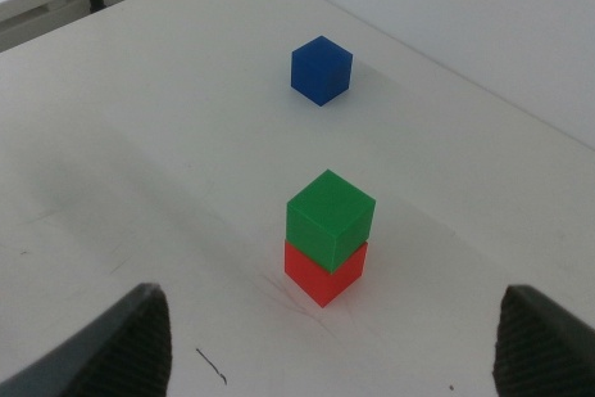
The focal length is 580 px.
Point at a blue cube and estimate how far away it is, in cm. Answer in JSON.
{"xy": [322, 59], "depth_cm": 64.3}
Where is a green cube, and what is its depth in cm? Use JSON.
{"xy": [330, 211], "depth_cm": 43.9}
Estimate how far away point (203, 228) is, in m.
0.554
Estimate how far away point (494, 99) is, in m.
0.693
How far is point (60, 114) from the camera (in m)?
0.644
